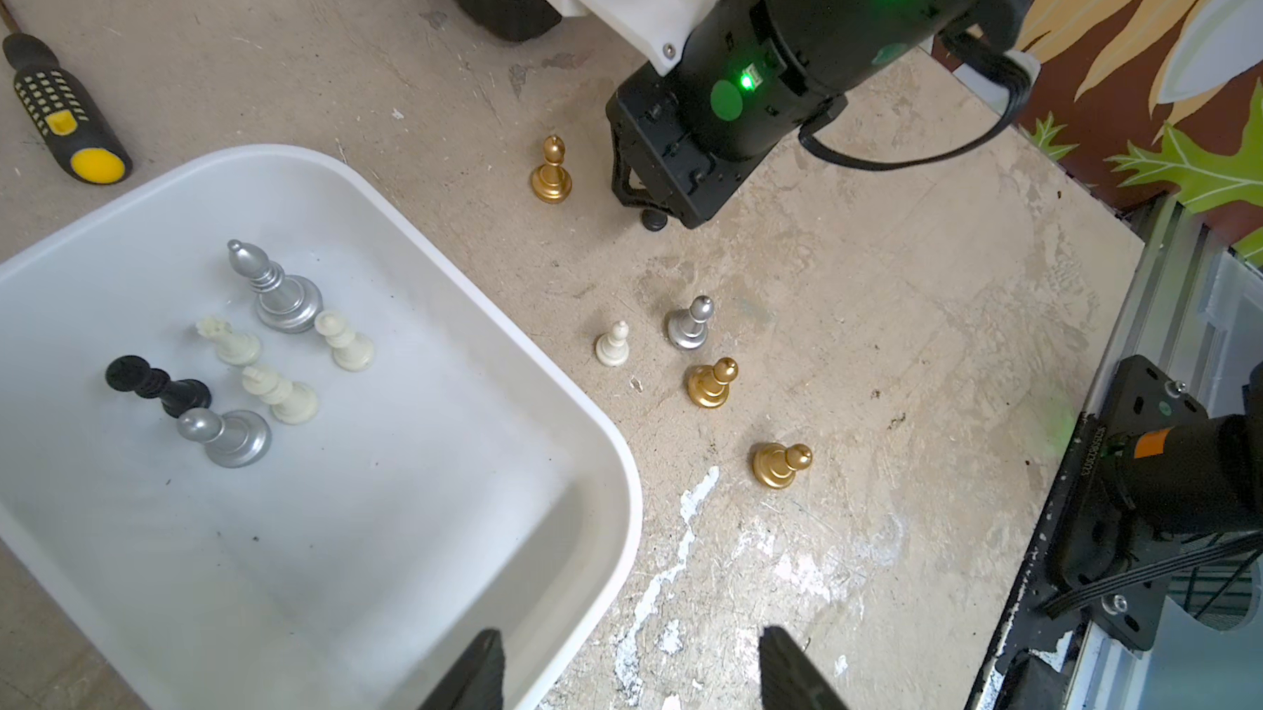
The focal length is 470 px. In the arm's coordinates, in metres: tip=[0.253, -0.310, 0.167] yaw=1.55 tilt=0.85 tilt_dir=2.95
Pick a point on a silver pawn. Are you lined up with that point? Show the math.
Silver pawn: pixel (686, 321)
Going straight down, the gripper lands at: (590, 622)
Error right in the image ≈ 0.057 m
Error up in the image ≈ 0.149 m
Image right, in the arm's axes = (cos(yaw), sin(yaw)) = (cos(1.55), sin(1.55)) = (0.021, 1.000)
Image up, in the arm's axes = (-sin(yaw), cos(yaw)) = (-1.000, 0.021)
Move = error right * image right + error up * image up = 0.057 * (0.021, 1.000) + 0.149 * (-1.000, 0.021) = (-0.148, 0.060) m
Goal = tip + move = (0.253, -0.310) + (-0.148, 0.060) = (0.105, -0.250) m
Length of the move = sqrt((-0.148)^2 + 0.060^2) = 0.160 m
Lined up (within 0.02 m)? 0.160 >= 0.02, so no
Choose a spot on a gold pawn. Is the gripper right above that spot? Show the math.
Gold pawn: pixel (710, 380)
Going straight down, the gripper lands at: (590, 622)
Error right in the image ≈ 0.070 m
Error up in the image ≈ 0.116 m
Image right, in the arm's axes = (cos(yaw), sin(yaw)) = (cos(1.55), sin(1.55)) = (0.021, 1.000)
Image up, in the arm's axes = (-sin(yaw), cos(yaw)) = (-1.000, 0.021)
Move = error right * image right + error up * image up = 0.070 * (0.021, 1.000) + 0.116 * (-1.000, 0.021) = (-0.115, 0.072) m
Goal = tip + move = (0.253, -0.310) + (-0.115, 0.072) = (0.138, -0.238) m
Length of the move = sqrt((-0.115)^2 + 0.072^2) = 0.136 m
Lined up (within 0.02 m)? 0.136 >= 0.02, so no
